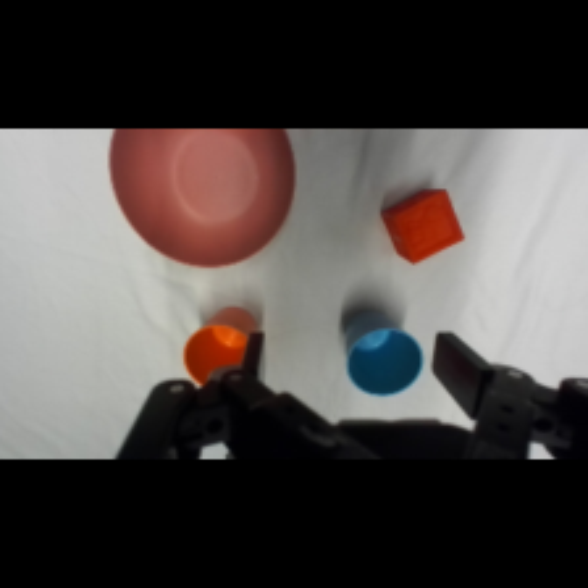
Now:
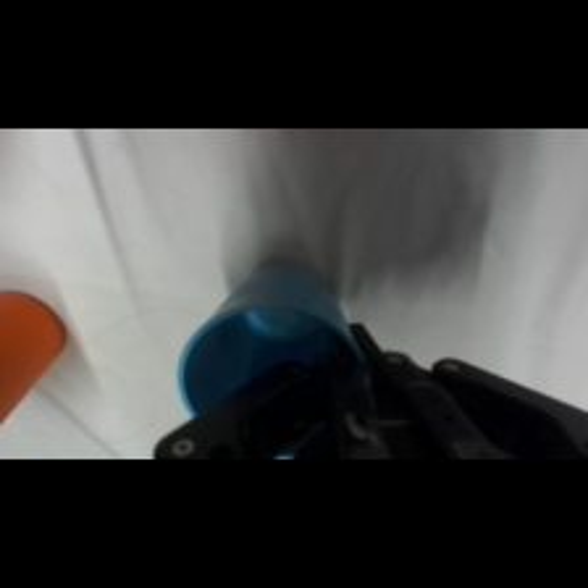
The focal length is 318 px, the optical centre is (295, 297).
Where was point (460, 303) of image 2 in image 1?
hidden
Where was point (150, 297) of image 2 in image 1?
[311, 320]
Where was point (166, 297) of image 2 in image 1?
[319, 322]
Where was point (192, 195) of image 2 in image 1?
[349, 278]
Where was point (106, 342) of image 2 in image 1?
[277, 340]
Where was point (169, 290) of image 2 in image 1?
[321, 318]
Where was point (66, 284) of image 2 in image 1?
[270, 307]
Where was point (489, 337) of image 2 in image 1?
hidden
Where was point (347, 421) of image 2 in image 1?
on the gripper
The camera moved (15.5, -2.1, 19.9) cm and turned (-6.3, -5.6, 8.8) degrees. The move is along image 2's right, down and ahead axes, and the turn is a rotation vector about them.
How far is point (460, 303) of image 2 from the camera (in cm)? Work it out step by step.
Match in image 1: hidden, so can't triangulate
Estimated depth ~ 19.6 cm
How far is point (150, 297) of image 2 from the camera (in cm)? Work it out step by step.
Match in image 1: (311, 320)
Lens distortion: small
Without the rotation = (311, 320) rotated by (6.3, 5.6, -8.8) degrees = (343, 280)
Shift in x = 343 - 150 = 193 px
Pixels from centre = 343 - 295 = 48 px
Depth = (focal length * move right - pixels from centre * move ahead) / shift = (318 * 15.5 - 48 * 19.9) / 193 = (4929 - 955.2) / 193 = 3973.8 / 193 = 20.6 cm
